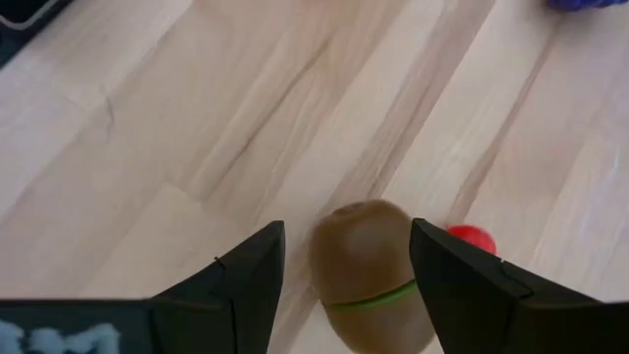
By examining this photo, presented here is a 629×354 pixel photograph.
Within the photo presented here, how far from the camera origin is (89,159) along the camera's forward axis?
14.7cm

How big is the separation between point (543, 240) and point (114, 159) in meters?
0.235

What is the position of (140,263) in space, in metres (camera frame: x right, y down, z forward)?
(-0.080, 0.038, 0.144)

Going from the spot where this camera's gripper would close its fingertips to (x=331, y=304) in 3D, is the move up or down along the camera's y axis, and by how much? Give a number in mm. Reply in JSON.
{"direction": "down", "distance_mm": 33}

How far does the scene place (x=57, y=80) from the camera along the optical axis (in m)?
0.150

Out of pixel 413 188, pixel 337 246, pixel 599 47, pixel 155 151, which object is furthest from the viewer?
pixel 599 47

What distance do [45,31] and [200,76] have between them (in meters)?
0.074

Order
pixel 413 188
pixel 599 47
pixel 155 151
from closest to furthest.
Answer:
pixel 155 151 → pixel 413 188 → pixel 599 47

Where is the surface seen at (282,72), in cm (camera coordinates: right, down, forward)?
(-1.8, -5.7, 17.1)

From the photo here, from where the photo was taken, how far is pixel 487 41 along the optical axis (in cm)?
19.8

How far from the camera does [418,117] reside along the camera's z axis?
0.595 feet

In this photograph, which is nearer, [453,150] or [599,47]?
[453,150]

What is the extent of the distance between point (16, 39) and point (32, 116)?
0.037 metres

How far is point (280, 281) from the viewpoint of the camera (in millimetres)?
96

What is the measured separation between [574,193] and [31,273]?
28.8 cm

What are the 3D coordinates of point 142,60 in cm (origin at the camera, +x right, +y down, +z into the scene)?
(-8.7, -5.9, 15.8)

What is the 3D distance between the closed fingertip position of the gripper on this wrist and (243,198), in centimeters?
6.7

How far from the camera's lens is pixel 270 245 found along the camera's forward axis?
0.083 m

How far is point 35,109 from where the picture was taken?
0.480ft

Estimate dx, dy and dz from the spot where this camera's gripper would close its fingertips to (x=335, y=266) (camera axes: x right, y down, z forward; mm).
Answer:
(-2, 17, 21)

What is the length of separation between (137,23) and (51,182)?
0.288 feet

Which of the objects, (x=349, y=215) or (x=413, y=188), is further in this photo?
(x=413, y=188)

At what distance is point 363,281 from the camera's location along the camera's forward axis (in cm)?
12.4

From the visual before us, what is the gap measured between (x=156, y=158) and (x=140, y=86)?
0.124 feet

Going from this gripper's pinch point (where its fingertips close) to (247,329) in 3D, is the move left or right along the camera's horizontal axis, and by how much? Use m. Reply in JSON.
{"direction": "left", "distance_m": 0.025}

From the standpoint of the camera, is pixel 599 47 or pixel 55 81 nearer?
pixel 55 81

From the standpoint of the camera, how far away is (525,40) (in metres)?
0.204
